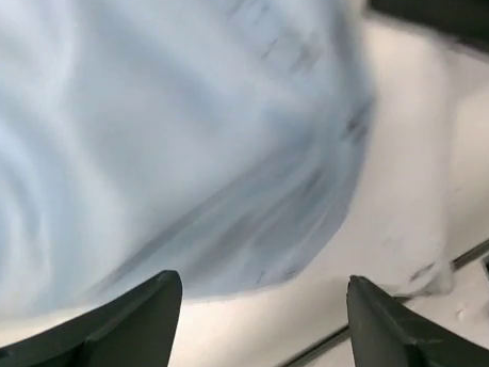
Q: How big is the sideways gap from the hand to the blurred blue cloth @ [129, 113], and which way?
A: 0.058 m left
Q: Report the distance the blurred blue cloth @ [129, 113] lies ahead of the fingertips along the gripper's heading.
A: approx. 0.070 m
